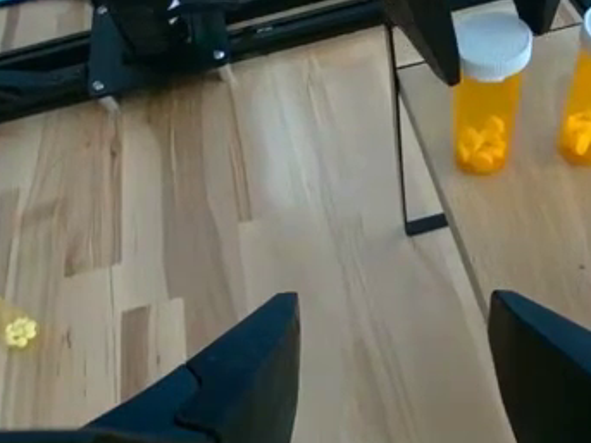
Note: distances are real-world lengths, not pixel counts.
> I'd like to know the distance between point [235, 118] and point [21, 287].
20.5 centimeters
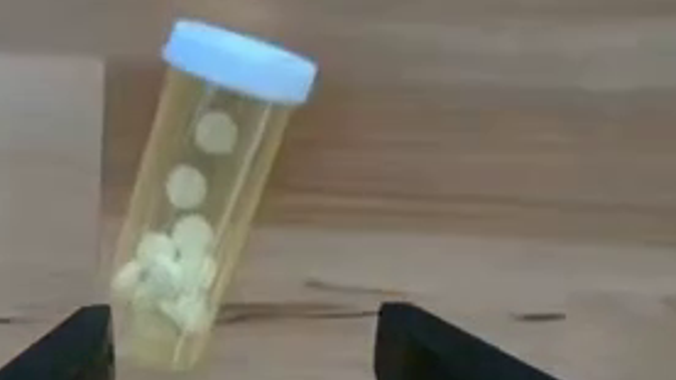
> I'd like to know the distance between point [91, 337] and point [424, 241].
9.7 centimeters
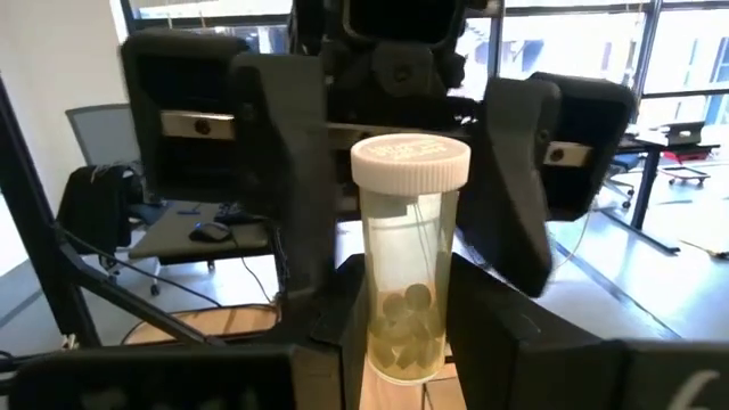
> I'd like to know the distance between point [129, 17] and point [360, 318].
377.9 centimeters
